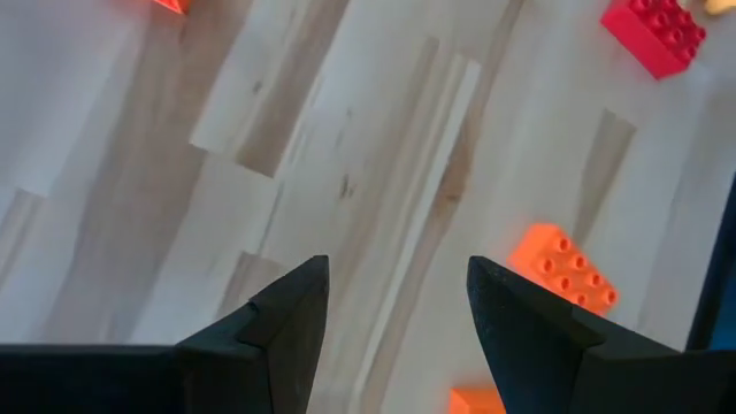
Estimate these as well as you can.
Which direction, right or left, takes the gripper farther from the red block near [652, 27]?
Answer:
left
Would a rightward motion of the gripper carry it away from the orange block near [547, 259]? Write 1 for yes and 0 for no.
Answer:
0
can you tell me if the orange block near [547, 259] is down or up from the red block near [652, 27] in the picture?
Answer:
down
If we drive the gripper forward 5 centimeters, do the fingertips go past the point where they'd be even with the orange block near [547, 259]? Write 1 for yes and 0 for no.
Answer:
0
